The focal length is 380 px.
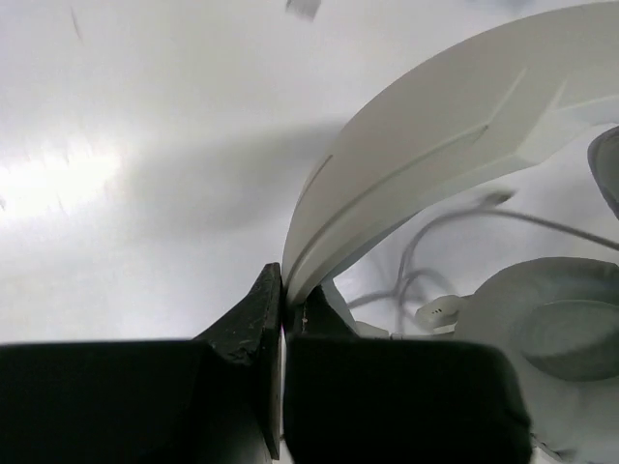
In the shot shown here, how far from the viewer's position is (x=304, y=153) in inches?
12.69

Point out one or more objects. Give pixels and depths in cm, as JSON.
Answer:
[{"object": "headband", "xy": [434, 145], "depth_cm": 8.2}, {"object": "ear cup", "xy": [551, 333], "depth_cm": 17.0}]

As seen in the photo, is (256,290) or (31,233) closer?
(256,290)

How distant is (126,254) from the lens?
283mm

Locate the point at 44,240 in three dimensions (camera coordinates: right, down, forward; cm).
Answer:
(-18.4, 0.3, 26.1)

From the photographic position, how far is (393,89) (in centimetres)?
10.2

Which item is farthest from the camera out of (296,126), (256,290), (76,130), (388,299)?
(388,299)

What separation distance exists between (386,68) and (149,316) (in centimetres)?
29.1

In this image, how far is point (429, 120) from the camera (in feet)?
0.283

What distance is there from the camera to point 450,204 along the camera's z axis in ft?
1.291

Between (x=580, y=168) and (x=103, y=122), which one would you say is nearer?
(x=103, y=122)

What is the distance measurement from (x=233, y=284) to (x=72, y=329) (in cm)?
12.3

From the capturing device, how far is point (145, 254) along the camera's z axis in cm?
28.9

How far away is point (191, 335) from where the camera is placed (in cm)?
31.4

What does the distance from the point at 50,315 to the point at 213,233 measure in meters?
0.129

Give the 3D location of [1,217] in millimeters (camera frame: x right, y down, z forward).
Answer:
(-205, -12, 249)

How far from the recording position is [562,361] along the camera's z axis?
16.4 cm

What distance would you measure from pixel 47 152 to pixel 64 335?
0.132 meters
